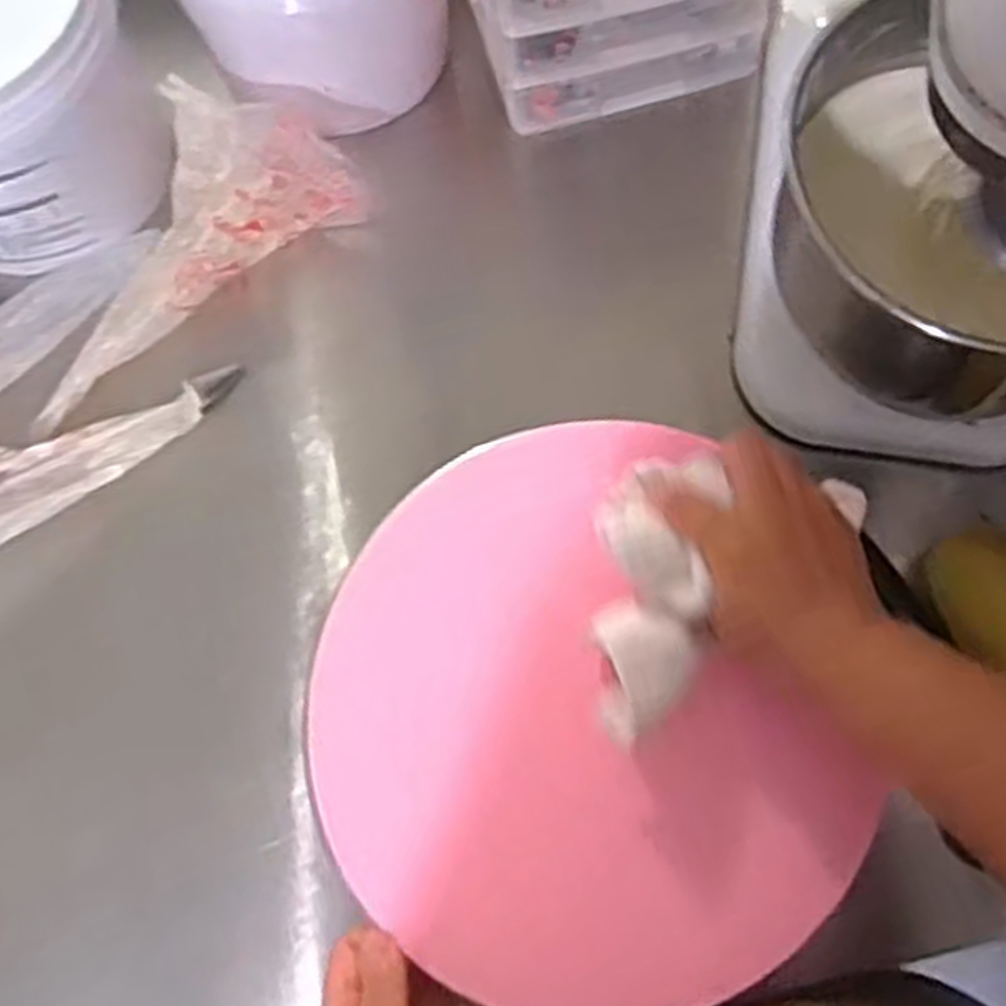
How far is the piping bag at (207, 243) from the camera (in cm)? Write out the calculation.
Edge pixels: (180, 78), (46, 435)
Actual span: about 25.2 cm
Apparent span = sqrt((180 - 46)^2 + (435 - 78)^2) = 381 px
Focal length: about 1140 px
Depth = focal length * actual span / apparent span = 1140 * 25.2 / 381 = 75.4 cm
